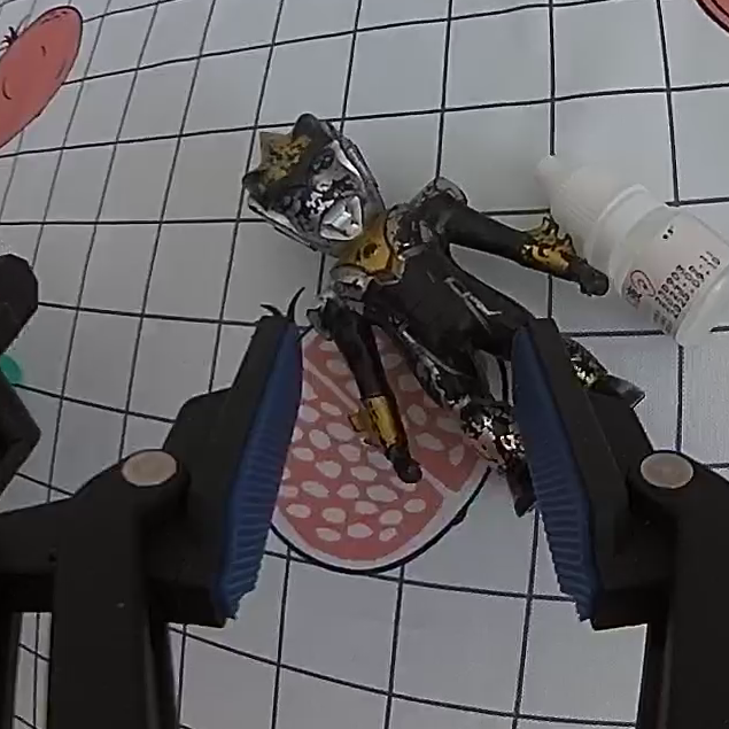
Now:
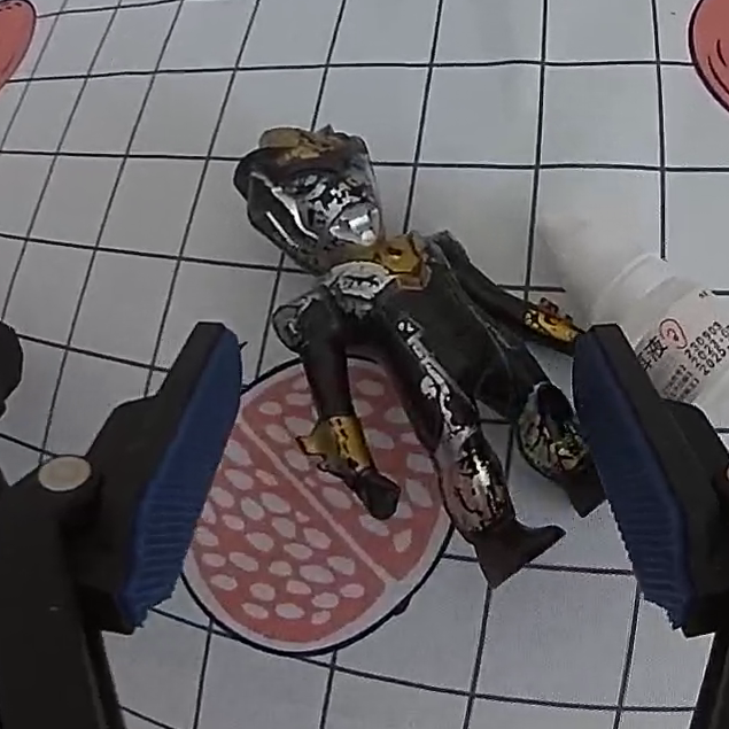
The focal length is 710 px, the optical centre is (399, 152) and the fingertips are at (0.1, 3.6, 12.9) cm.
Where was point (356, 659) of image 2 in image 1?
[421, 571]
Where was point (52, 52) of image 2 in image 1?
[101, 52]
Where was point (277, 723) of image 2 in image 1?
[354, 641]
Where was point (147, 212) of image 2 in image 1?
[204, 184]
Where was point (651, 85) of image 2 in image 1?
[652, 14]
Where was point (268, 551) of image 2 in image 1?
[336, 477]
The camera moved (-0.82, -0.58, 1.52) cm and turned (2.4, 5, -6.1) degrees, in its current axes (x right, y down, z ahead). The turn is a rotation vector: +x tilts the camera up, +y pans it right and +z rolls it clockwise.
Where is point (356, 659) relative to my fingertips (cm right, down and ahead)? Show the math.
Same point in image 1: (421, 571)
Lens distortion: too large to triangulate
Depth ≈ 11.7 cm
Right of the camera ≈ -0.9 cm
Down from the camera ≈ 10.3 cm
From the fingertips = (right, down, depth) − fingertips = (-0.9, 10.3, 11.7) − (0.1, 3.6, 12.9) = (-1.0, 6.7, -1.2) cm
Between the fingers? no
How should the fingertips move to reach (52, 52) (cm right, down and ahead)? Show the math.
Same point in image 1: (101, 52)
Lens distortion: too large to triangulate
Depth ≈ 23.0 cm
Right of the camera ≈ -12.4 cm
Down from the camera ≈ -3.6 cm
From the fingertips = (right, down, depth) − fingertips = (-12.4, -3.6, 23.0) − (0.1, 3.6, 12.9) = (-12.5, -7.2, 10.1) cm
Between the fingers? no
